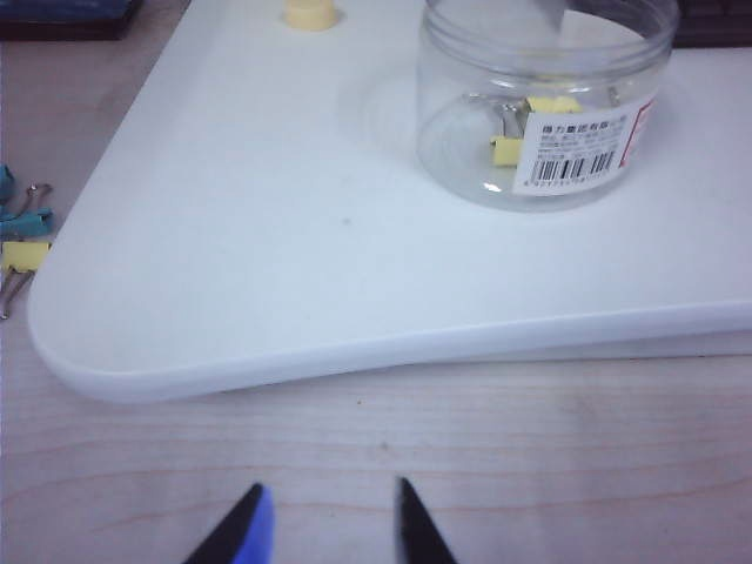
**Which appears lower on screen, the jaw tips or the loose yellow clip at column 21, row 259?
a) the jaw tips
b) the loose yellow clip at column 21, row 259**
a

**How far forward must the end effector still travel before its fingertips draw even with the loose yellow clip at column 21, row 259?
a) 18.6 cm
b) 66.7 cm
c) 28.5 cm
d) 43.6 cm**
a

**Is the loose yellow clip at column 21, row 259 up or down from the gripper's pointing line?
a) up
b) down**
b

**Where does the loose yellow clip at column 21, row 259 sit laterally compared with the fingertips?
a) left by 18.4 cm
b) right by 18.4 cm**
a

